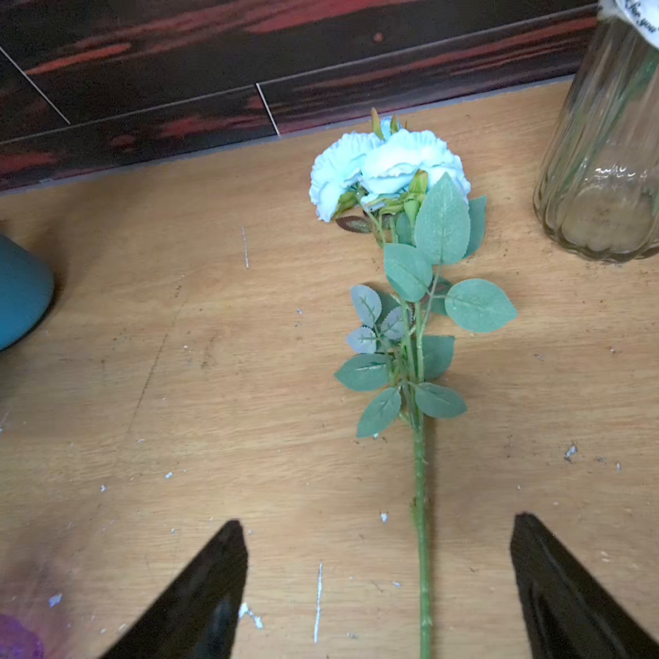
[request] From the tips of the fingers, how far is it to the single blue flower located at (392, 165)?
[A] 88.9 cm
[B] 21.4 cm
[C] 55.3 cm
[D] 34.4 cm
[reply] B
